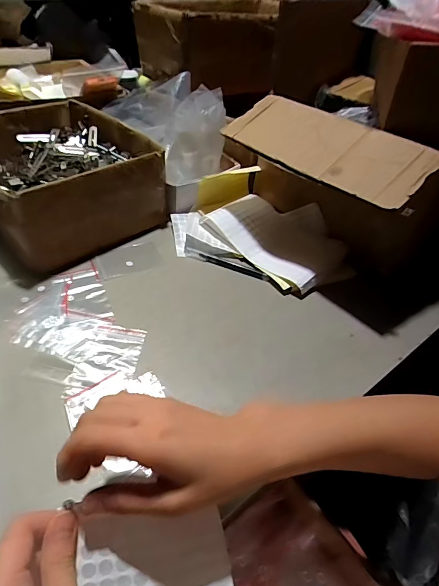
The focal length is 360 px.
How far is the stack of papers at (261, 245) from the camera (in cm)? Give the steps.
Edge pixels: (172, 226), (346, 255)
Actual size: about 29.3 cm
Size in the image = sqrt((346 - 172)^2 + (255 - 226)^2) = 176 px
Depth = focal length * actual size / size in the image = 360 * 29.3 / 176 = 59.9 cm
